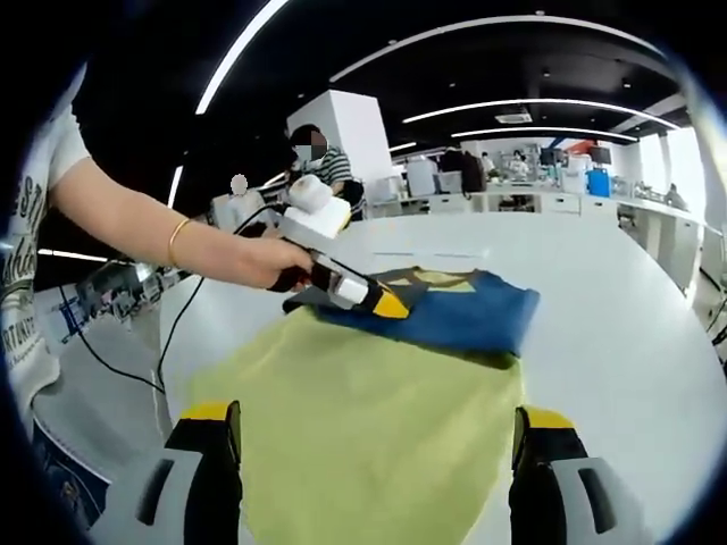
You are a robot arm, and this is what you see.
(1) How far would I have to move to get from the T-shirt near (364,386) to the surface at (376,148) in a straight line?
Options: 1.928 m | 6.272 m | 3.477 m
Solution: 3.477 m
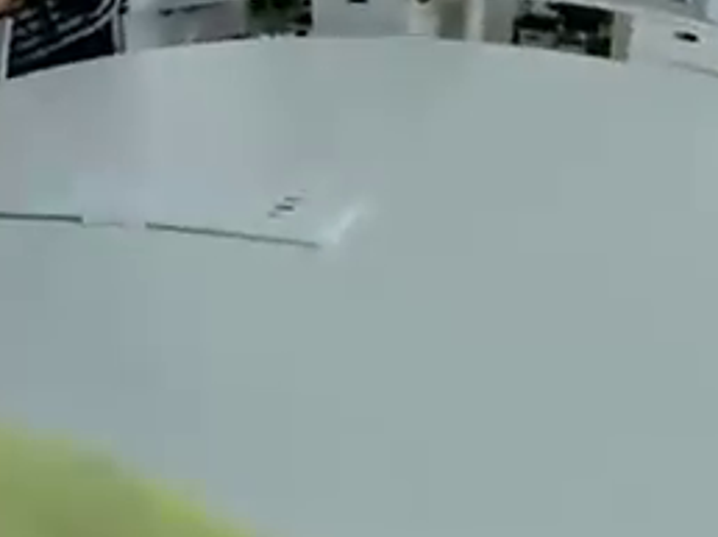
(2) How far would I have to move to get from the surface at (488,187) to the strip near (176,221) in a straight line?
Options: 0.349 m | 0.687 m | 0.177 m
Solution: 0.177 m
